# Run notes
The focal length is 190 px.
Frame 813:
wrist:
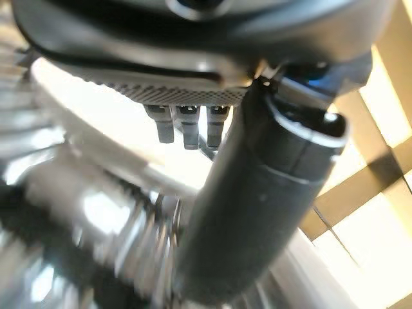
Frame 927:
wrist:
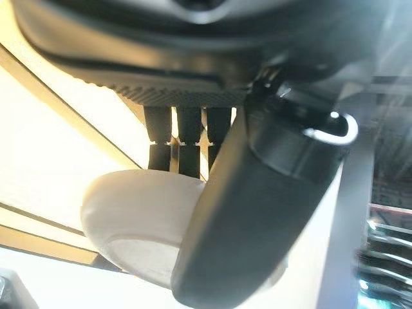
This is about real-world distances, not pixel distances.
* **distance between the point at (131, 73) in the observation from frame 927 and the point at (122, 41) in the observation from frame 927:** 1.2 cm
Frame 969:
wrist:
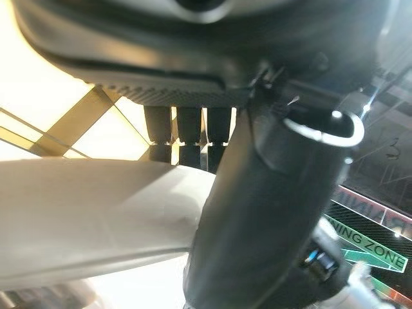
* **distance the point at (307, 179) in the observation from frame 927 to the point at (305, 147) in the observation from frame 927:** 1.1 cm
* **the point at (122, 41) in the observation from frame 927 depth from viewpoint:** 4.3 cm
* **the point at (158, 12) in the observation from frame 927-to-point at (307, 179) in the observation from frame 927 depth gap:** 2.2 cm
